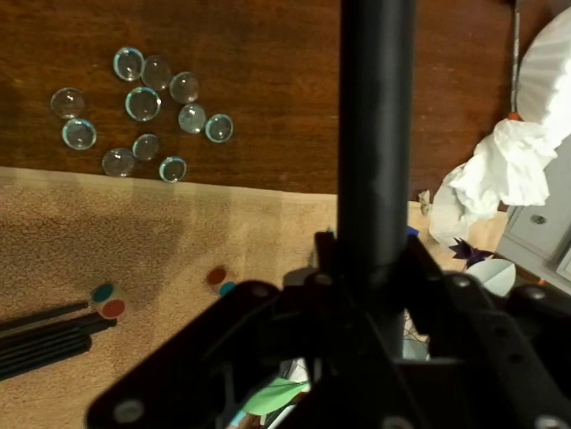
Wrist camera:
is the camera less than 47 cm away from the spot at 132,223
yes
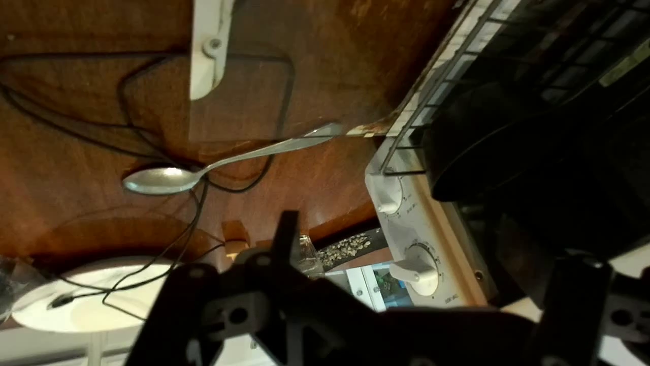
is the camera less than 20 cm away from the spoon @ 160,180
no
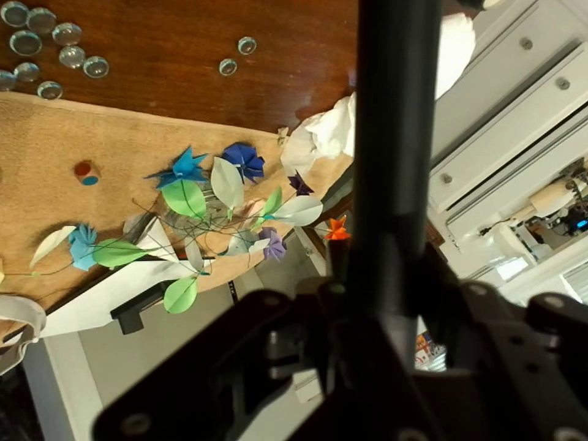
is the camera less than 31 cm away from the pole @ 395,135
yes
